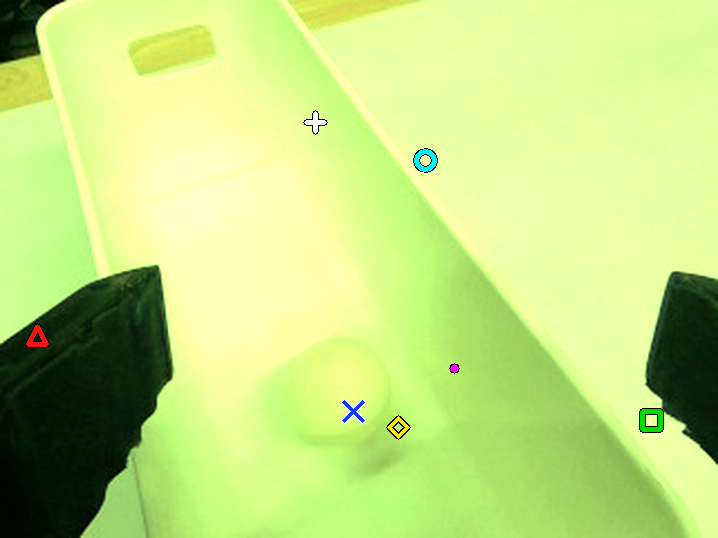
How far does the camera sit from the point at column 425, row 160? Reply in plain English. 11.4 in, roughly.
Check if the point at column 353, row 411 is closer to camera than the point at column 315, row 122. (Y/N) Y
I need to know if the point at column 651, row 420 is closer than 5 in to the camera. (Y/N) N
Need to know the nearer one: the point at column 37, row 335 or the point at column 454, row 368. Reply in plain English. the point at column 37, row 335
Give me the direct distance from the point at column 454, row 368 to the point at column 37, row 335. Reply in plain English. My estimate is 5.4 in.
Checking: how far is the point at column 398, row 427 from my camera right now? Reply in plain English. Close to 7.8 in.
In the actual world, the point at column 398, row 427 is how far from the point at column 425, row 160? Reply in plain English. I get 6.3 in.
